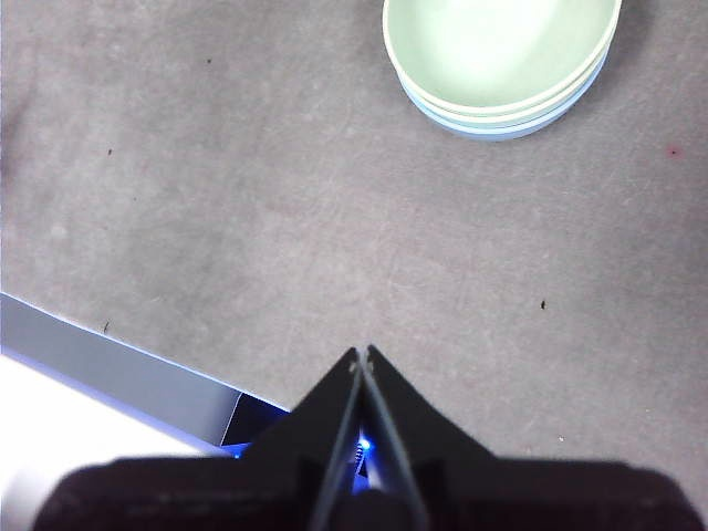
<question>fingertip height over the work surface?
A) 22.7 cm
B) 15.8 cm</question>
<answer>A</answer>
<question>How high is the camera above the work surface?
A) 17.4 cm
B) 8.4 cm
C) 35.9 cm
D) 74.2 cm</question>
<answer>C</answer>
